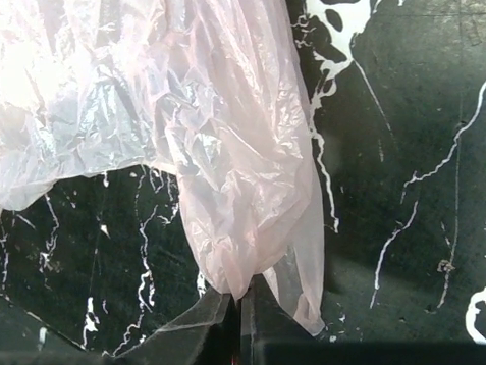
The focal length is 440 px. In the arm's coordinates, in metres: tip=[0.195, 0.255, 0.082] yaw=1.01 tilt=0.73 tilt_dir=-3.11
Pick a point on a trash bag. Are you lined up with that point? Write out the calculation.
Trash bag: pixel (15, 84)
Spot straight below the gripper: (307, 229)
Gap right in the image ≈ -0.141 m
Gap up in the image ≈ 0.067 m
Image right, in the arm's axes = (cos(yaw), sin(yaw)) = (cos(1.01), sin(1.01)) = (0.532, 0.847)
Image up, in the arm's axes = (-sin(yaw), cos(yaw)) = (-0.847, 0.532)
Move = gap right × image right + gap up × image up = -0.141 × (0.532, 0.847) + 0.067 × (-0.847, 0.532) = (-0.132, -0.084) m
Goal = tip + move = (0.195, 0.255) + (-0.132, -0.084) = (0.063, 0.171) m
Distance to move = √((-0.132)² + (-0.084)²) = 0.156 m
Lined up (within 0.02 m)? 0.156 ≥ 0.02, so no
